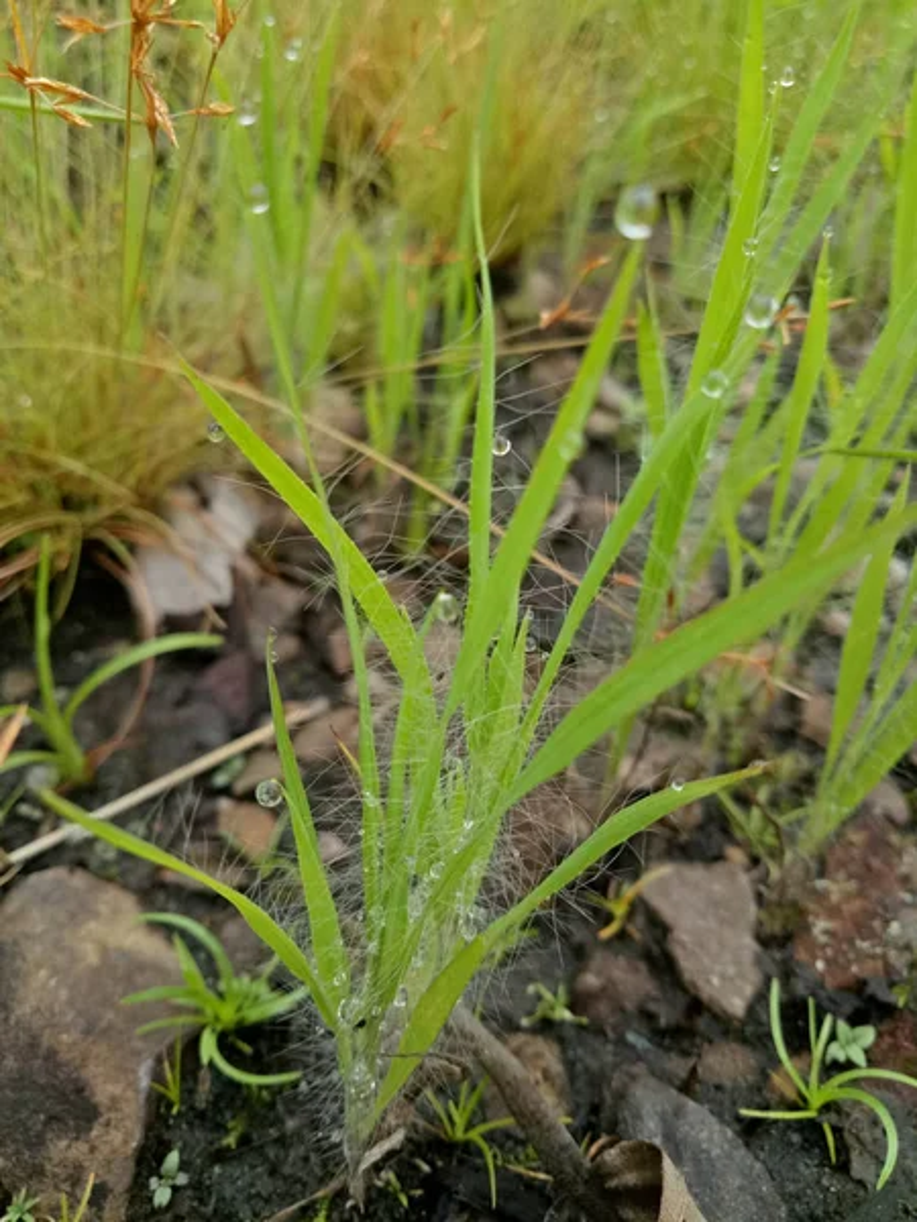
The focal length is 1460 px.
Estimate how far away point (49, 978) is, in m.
0.239
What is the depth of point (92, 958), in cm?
24.3
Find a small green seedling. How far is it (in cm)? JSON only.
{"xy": [219, 1003], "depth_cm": 23.2}
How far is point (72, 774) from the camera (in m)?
0.269
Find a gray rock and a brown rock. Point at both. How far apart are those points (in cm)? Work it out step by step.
Gray rock: pixel (712, 933), depth ≈ 25.1 cm
Brown rock: pixel (854, 907), depth ≈ 25.5 cm
Offset across the image ≈ 2.6 cm
Depth offset = 25.5 - 25.1 = 0.4 cm
Total distance = sqrt(offset across the image^2 + depth offset^2) = sqrt(2.6^2 + 0.4^2) = 2.6 cm
